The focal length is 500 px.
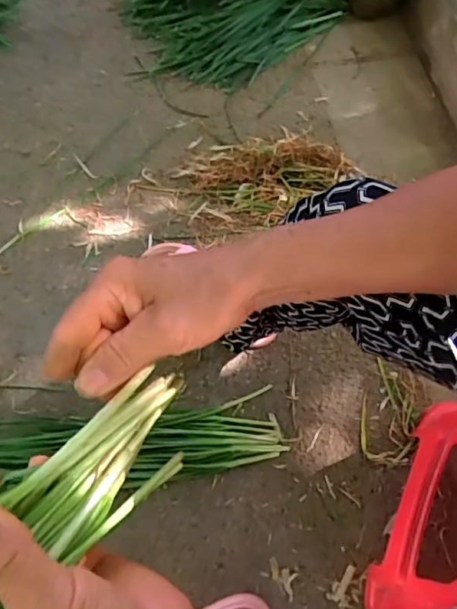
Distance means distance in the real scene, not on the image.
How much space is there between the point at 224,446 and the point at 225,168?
46.3 centimetres

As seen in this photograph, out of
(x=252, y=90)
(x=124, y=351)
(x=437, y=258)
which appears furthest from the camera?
(x=252, y=90)

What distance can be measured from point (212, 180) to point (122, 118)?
22.4 cm

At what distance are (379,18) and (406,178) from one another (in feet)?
1.426

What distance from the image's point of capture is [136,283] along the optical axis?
0.872 ft

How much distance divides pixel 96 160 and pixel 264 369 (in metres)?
0.484

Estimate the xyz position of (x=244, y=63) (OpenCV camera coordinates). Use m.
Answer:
(0.032, -0.490, 0.993)

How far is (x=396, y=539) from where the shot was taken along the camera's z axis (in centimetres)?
62.8

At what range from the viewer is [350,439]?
0.718 metres

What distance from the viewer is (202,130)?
3.091 feet

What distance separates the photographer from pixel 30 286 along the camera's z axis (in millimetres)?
818

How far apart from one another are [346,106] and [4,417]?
31.90 inches

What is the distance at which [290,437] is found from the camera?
0.717 metres

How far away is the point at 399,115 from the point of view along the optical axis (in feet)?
3.130

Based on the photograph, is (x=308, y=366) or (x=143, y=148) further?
(x=143, y=148)

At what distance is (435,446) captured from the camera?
0.643 m

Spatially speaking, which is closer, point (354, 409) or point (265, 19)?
point (354, 409)

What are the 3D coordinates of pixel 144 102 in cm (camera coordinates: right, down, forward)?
(-16.3, -39.6, 96.9)

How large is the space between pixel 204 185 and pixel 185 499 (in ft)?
1.644

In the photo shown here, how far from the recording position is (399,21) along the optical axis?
1.005 metres

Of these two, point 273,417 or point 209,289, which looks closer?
point 209,289

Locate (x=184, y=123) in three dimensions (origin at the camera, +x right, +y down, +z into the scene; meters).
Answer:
(-0.084, -0.348, 0.951)

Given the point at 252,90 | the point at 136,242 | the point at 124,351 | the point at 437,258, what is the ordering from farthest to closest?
1. the point at 252,90
2. the point at 136,242
3. the point at 437,258
4. the point at 124,351
